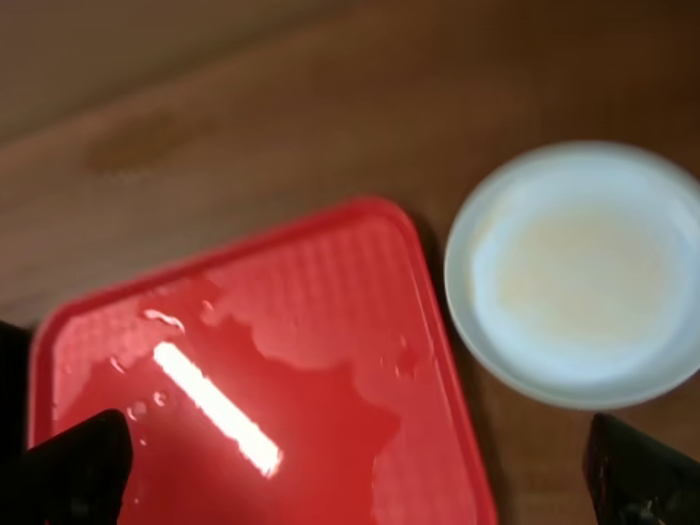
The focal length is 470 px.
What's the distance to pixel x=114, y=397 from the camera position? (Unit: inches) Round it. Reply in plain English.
Close to 18 inches.

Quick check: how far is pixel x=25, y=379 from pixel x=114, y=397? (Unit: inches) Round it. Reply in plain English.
Around 4 inches.

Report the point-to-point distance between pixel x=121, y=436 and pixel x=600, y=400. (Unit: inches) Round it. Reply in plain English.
roughly 12 inches

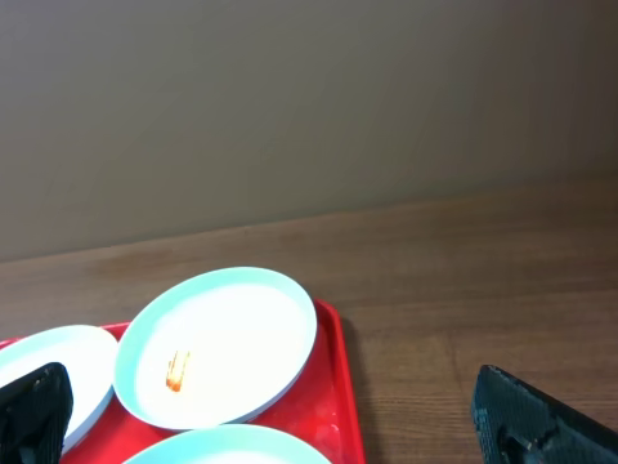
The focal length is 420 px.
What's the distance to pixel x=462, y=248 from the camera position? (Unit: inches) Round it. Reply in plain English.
Close to 19 inches.

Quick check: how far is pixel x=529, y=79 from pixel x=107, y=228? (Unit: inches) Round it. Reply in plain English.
Around 26 inches.

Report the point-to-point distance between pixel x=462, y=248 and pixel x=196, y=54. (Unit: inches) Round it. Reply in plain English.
roughly 16 inches

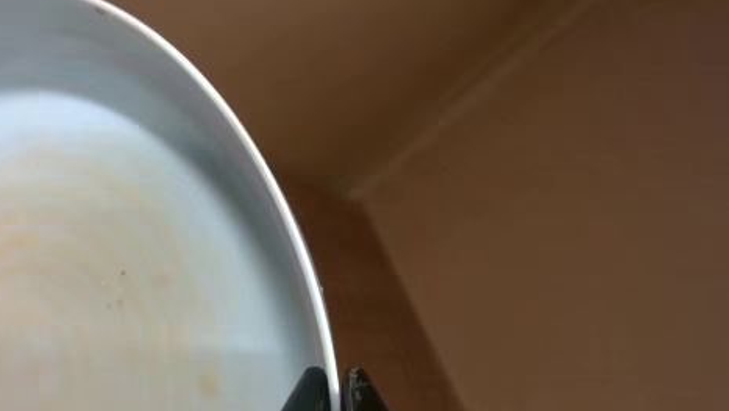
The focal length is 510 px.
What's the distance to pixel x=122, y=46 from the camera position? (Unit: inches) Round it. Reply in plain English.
Close to 5 inches.

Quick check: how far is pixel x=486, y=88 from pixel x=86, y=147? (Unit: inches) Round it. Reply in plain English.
Around 29 inches.

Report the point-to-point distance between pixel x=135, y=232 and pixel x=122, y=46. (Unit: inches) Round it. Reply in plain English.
roughly 2 inches

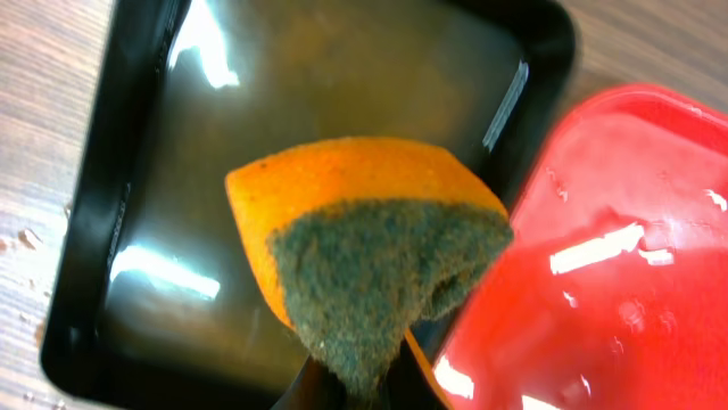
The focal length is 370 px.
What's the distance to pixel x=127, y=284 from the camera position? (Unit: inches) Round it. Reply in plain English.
Close to 9 inches.

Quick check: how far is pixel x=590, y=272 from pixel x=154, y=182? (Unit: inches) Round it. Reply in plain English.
Around 11 inches.

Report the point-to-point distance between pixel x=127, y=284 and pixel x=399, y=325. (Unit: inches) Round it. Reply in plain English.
roughly 8 inches

